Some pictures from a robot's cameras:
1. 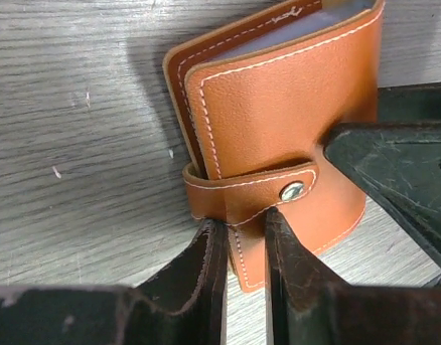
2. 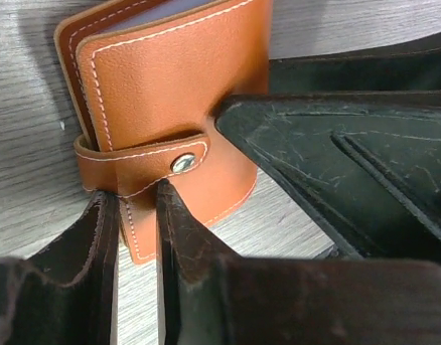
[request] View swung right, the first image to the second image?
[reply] yes
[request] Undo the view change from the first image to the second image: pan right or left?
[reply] left
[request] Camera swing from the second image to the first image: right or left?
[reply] left
